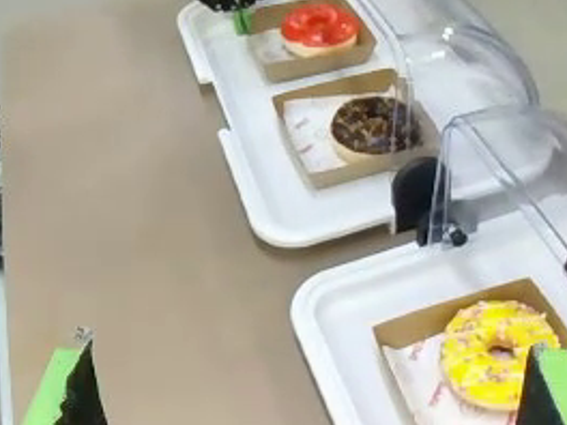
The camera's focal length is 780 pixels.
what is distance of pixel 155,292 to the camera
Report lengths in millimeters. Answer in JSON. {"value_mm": 698}
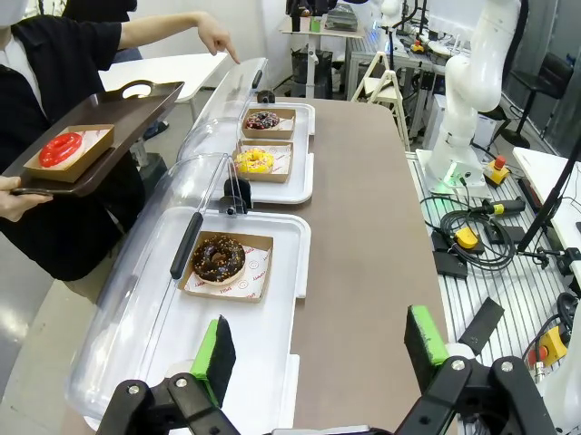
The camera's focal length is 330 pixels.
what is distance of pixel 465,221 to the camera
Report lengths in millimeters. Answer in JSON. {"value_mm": 915}
